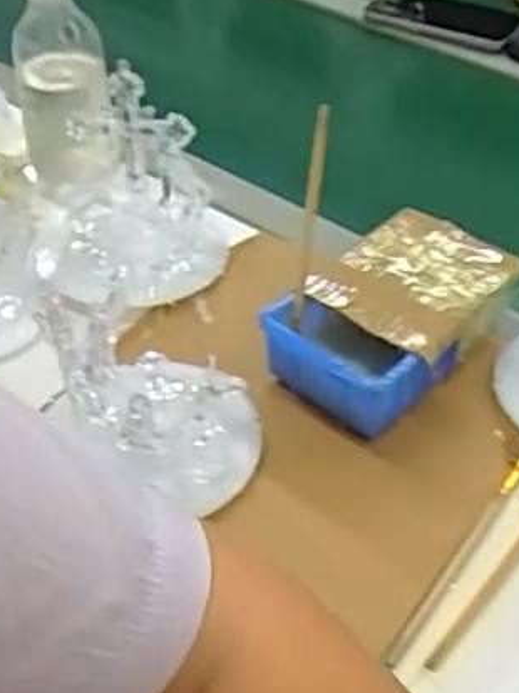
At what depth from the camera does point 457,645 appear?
0.471 metres

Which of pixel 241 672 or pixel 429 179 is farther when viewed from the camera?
pixel 429 179

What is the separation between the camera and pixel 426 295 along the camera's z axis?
605mm

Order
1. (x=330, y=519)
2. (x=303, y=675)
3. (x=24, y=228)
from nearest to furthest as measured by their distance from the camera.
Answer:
(x=303, y=675) < (x=330, y=519) < (x=24, y=228)

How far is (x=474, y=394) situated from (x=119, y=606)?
1.248 feet

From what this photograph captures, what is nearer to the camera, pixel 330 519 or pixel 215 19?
pixel 330 519

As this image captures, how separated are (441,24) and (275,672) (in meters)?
0.883

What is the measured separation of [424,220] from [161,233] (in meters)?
0.198

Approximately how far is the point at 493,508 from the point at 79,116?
397 millimetres

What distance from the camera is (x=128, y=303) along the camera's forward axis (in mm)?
683

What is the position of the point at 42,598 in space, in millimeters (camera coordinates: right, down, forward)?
(-55, 65, 251)

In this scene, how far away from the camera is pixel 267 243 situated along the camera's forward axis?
0.729 m

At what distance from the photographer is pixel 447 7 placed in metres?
1.027

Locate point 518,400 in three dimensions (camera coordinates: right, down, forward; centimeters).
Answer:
(16.3, 3.4, 58.6)

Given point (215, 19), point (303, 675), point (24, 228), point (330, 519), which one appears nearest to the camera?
point (303, 675)

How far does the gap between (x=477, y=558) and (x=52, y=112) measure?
0.441 meters

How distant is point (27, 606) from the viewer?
25.0cm

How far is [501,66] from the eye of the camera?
0.957 m

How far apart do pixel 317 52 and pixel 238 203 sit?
0.366 meters

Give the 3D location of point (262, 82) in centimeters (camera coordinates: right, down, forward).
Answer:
(0.5, -30.0, 110.6)

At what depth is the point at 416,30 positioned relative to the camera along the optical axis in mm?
1006

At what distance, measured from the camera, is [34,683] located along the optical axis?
25.8cm
